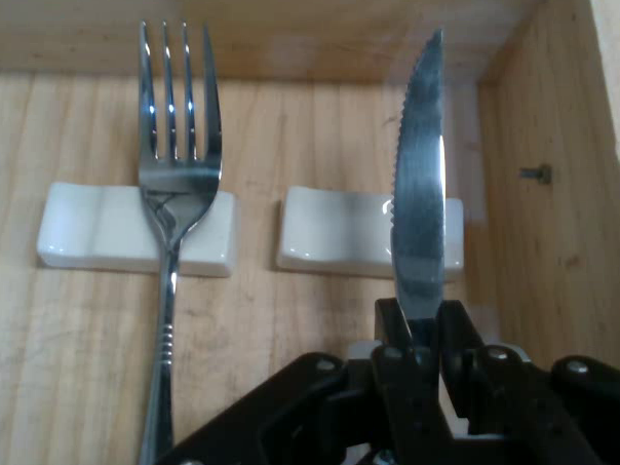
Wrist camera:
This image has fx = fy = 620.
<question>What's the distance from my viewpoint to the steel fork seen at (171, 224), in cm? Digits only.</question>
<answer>24.3</answer>
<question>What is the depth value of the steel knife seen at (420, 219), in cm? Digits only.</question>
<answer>17.9</answer>
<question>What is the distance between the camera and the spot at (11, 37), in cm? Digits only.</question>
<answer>26.6</answer>
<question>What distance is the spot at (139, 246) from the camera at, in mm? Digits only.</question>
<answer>245</answer>
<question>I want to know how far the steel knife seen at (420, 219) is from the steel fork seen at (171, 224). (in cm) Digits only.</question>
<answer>10.7</answer>
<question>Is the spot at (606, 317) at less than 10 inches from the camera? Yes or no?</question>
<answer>Yes.</answer>
